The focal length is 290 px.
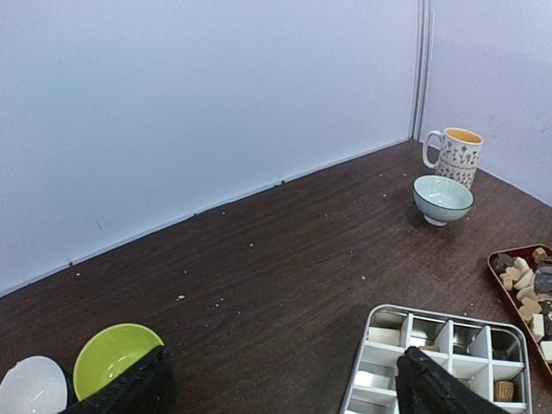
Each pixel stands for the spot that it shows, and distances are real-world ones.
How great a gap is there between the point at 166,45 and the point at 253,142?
0.25 metres

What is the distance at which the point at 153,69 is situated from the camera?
39.5cm

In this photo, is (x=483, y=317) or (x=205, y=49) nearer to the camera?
(x=483, y=317)

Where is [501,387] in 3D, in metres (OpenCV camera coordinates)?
(0.222, 0.175, 0.201)

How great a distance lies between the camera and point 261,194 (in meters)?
0.58

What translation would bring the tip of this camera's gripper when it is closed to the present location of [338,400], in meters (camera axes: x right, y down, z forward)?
(0.055, 0.134, 0.156)

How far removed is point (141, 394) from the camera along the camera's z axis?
0.07m

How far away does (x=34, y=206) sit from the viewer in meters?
0.37

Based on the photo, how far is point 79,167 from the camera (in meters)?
0.40

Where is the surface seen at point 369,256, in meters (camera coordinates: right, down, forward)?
(0.129, 0.061, 0.417)

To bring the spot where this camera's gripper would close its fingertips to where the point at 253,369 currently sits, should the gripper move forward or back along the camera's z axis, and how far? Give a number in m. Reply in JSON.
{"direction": "forward", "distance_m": 0.191}

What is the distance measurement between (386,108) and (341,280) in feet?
1.80

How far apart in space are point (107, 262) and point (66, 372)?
241 millimetres

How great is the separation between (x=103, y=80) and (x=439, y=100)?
837 mm

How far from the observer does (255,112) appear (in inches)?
20.97

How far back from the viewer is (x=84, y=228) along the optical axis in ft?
1.45

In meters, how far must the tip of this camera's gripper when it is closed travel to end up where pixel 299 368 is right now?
0.22

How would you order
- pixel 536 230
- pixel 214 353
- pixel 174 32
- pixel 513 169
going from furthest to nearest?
pixel 513 169 → pixel 536 230 → pixel 174 32 → pixel 214 353

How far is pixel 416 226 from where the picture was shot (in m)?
0.47

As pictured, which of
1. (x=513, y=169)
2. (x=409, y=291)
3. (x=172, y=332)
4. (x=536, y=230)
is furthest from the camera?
(x=513, y=169)

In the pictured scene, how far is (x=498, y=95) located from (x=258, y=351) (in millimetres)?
784

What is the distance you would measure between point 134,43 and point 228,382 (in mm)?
487

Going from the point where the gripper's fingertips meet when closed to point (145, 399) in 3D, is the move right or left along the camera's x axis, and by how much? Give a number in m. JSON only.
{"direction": "left", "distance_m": 0.045}

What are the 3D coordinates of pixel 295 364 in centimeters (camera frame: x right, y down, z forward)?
(1.3, 16.2, 28.8)

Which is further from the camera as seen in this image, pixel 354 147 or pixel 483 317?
pixel 354 147

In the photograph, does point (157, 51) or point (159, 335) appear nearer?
point (159, 335)

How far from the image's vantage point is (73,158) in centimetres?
38.4
